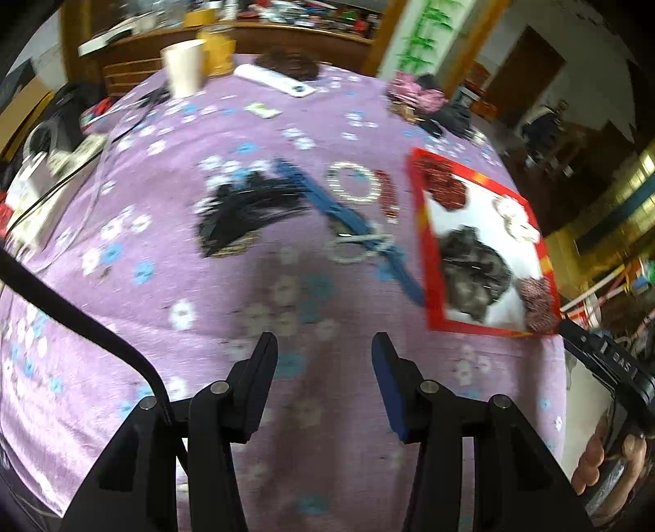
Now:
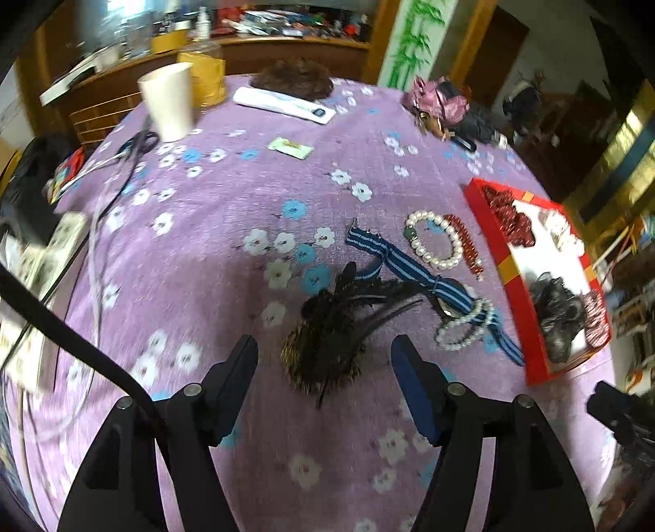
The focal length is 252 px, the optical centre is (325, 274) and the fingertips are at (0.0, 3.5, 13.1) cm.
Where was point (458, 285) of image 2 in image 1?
[358, 215]
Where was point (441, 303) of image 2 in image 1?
[334, 223]
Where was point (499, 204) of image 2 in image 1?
[428, 165]
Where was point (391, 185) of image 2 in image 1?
[331, 142]
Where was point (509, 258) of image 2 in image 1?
[422, 207]
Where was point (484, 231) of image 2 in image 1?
[413, 190]
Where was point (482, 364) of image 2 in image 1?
[373, 286]
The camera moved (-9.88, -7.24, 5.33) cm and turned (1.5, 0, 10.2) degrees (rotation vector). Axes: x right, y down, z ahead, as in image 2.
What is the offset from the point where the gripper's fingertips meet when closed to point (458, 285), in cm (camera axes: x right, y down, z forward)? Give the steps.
In image 1: (358, 215)
Lens distortion: too large to triangulate
Estimated depth ~ 20.7 cm
Right of the camera ~ 12.1 cm
Down from the camera ~ 1.0 cm
Offset = (right, down, depth) - fingertips = (12.1, 1.0, 20.7) - (0.0, 3.5, 13.1) = (12.1, -2.5, 7.6) cm
Is that point where the fingertips would close? no
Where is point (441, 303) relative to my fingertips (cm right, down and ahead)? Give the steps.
In image 1: (334, 223)
Lens distortion: too large to triangulate
Estimated depth ~ 19.9 cm
Right of the camera ~ 9.9 cm
Down from the camera ~ 2.5 cm
Offset = (right, down, depth) - fingertips = (9.9, 2.5, 19.9) - (0.0, 3.5, 13.1) = (9.9, -1.0, 6.8) cm
Is that point where the fingertips would close? no
